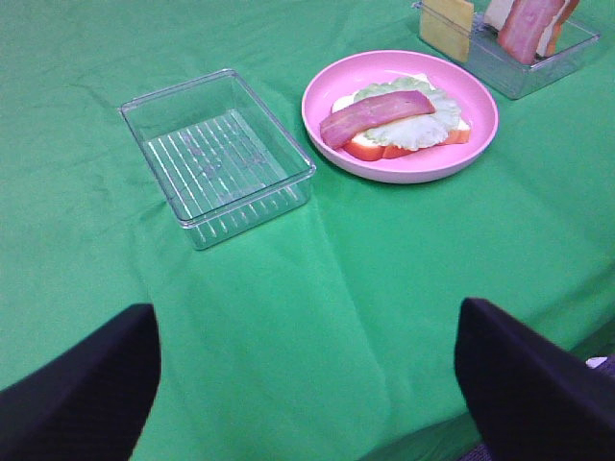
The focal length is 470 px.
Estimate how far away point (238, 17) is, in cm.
71.4
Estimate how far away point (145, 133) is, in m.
0.534
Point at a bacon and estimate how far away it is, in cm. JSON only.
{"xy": [375, 110], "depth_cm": 50.8}
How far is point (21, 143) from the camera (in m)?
0.536
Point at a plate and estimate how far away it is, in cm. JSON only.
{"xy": [353, 72], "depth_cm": 58.3}
